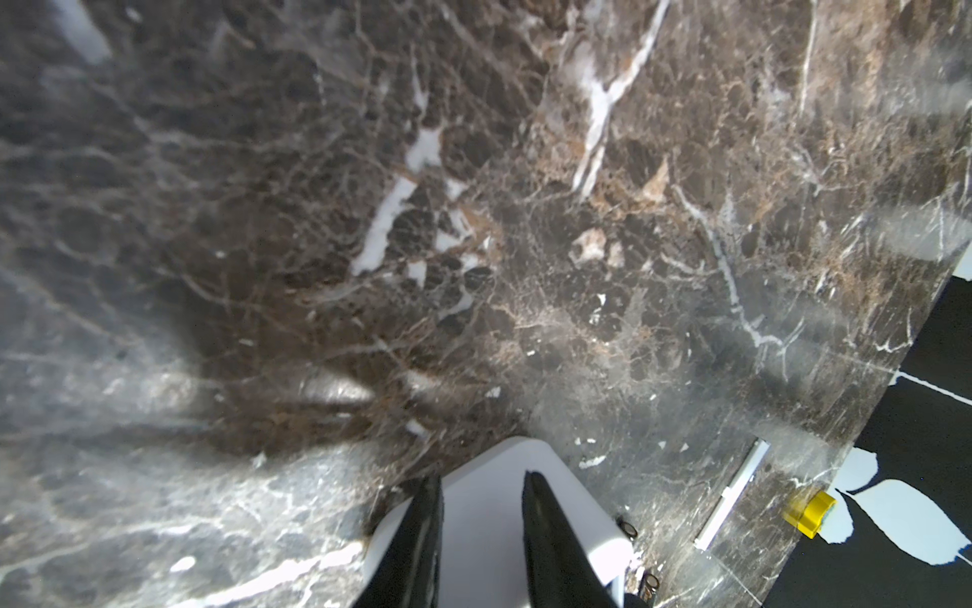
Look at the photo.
<question>Wiping the photo from its left edge toward its right edge, which gets reached sooner, the thin white strip @ [731, 494] or the alarm @ [483, 526]?</question>
<answer>the alarm</answer>
<question>A curtain drawn sideways across the camera's view hides the thin white strip @ [731, 494] sooner than the alarm @ [483, 526]. Was it drawn from the left or right?</question>
<answer>right</answer>
<question>Would a student be correct in claiming the camera is closer to the alarm @ [483, 526] than to the thin white strip @ [731, 494]?</question>
<answer>yes</answer>
<question>If they were matching objects, which would take up fewer pixels in this wrist-camera shot, the thin white strip @ [731, 494] or the alarm @ [483, 526]?</question>
<answer>the thin white strip</answer>
